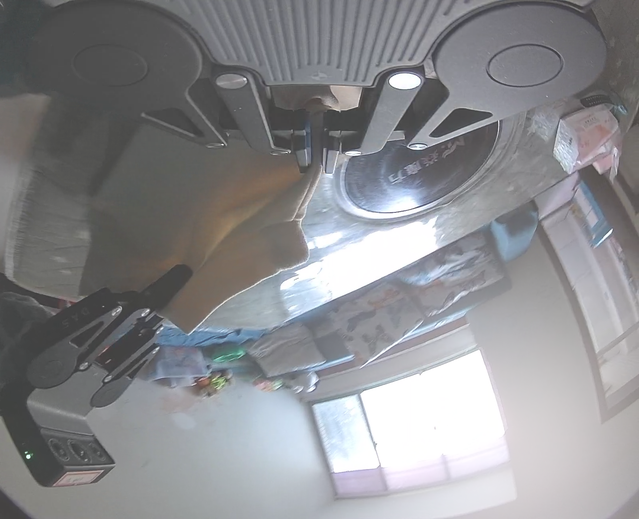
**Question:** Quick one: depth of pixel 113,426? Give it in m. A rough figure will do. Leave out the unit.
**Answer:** 1.3

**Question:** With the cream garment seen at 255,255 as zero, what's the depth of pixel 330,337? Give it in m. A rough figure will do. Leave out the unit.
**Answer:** 2.1

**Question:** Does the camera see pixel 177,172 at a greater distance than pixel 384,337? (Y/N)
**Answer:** N.

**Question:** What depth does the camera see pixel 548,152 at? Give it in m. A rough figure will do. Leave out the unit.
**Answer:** 0.3

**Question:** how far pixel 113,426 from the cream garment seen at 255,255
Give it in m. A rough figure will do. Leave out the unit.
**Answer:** 2.2

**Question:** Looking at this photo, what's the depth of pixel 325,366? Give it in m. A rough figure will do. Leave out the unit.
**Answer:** 2.3

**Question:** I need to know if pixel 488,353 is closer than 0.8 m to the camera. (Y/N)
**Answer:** N.

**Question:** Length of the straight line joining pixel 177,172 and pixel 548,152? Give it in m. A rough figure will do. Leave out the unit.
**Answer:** 0.5

